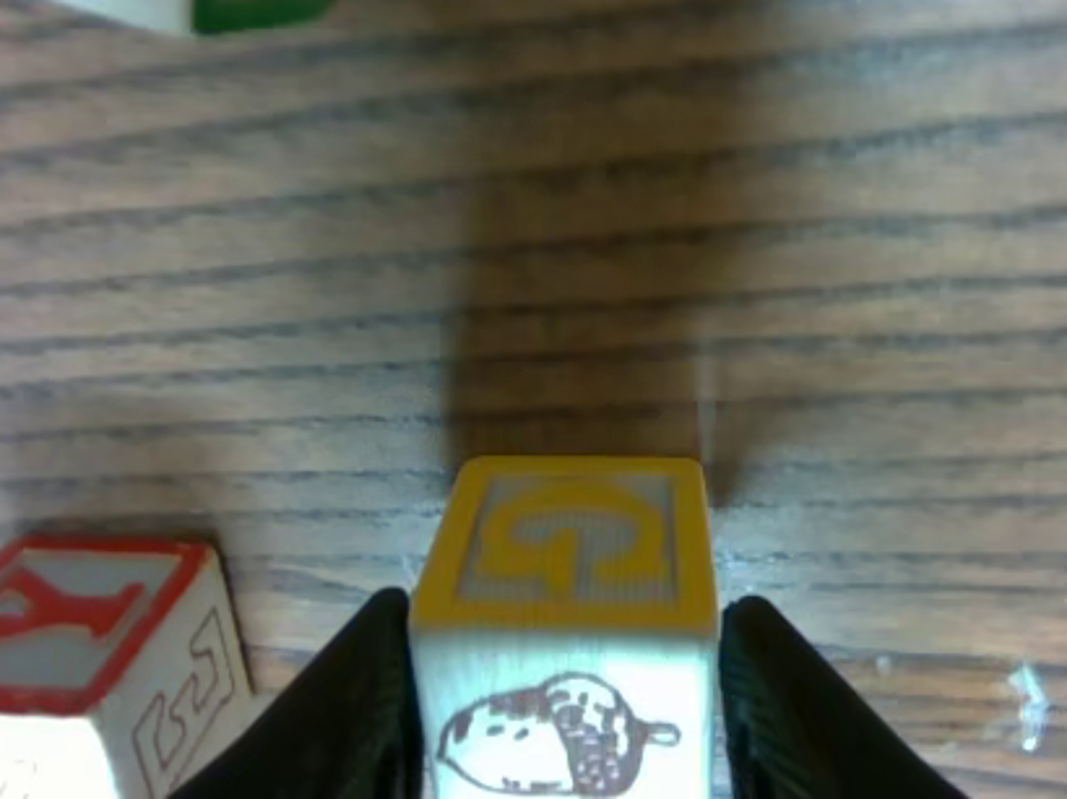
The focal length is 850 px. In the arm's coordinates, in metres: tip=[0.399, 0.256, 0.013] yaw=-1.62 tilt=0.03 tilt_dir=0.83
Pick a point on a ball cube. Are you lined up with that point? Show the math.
Ball cube: at (563, 618)
Going straight down, the gripper lands at: (597, 637)
Offset right in the image ≈ -0.003 m
Offset up in the image ≈ 0.014 m
Image right, in the arm's axes = (cos(yaw), sin(yaw)) = (cos(-1.62), sin(-1.62)) = (-0.049, -0.999)
Image up, in the arm's axes = (-sin(yaw), cos(yaw)) = (0.999, -0.049)
Move = offset right × image right + offset up × image up = -0.003 × (-0.049, -0.999) + 0.014 × (0.999, -0.049) = (0.014, 0.002) m
Target = tip + move = (0.399, 0.256) + (0.014, 0.002) = (0.413, 0.258) m
Length of the move = √(0.014² + 0.002²) = 0.014 m
Lined up (within 0.02 m)? 0.014 < 0.02, so yes
